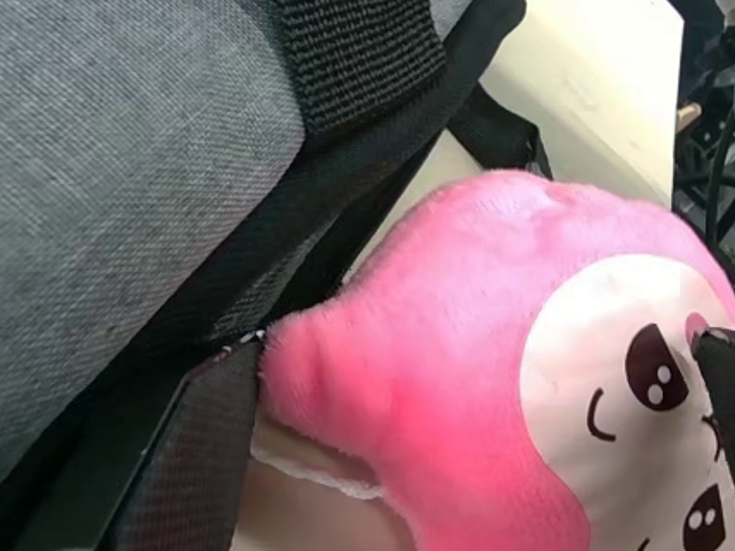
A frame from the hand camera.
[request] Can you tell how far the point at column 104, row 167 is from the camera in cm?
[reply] ~7.7 cm
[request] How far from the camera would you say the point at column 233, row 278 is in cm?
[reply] ~9.7 cm
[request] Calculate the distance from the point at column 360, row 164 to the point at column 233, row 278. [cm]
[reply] ~3.2 cm
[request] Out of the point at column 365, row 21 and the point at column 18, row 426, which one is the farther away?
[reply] the point at column 365, row 21
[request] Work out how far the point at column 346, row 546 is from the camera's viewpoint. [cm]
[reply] ~12.6 cm
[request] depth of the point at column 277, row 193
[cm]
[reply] ~10.1 cm
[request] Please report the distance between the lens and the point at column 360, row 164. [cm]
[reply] ~11.5 cm
